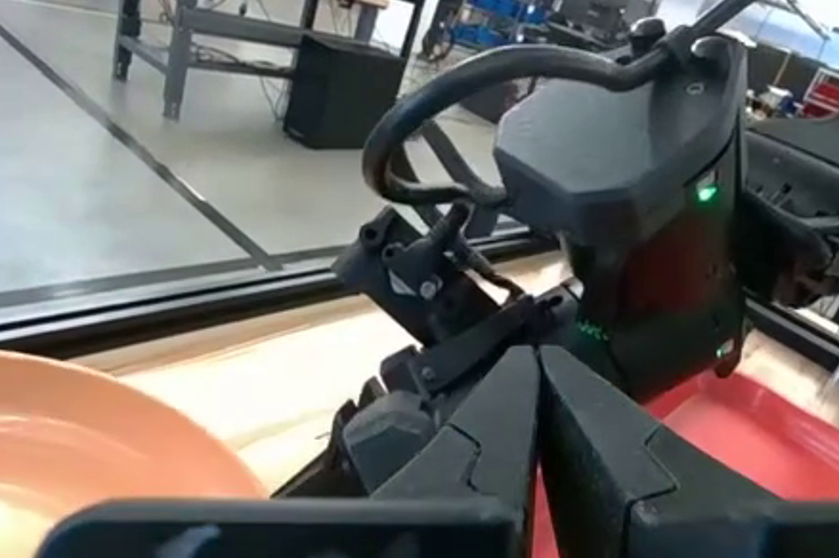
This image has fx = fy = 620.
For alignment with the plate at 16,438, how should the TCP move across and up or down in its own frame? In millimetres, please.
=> 197mm left, 91mm down.
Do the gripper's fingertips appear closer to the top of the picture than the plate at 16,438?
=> Yes.
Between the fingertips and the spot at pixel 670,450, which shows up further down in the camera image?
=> The spot at pixel 670,450.
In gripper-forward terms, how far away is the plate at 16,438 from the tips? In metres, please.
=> 0.108m.
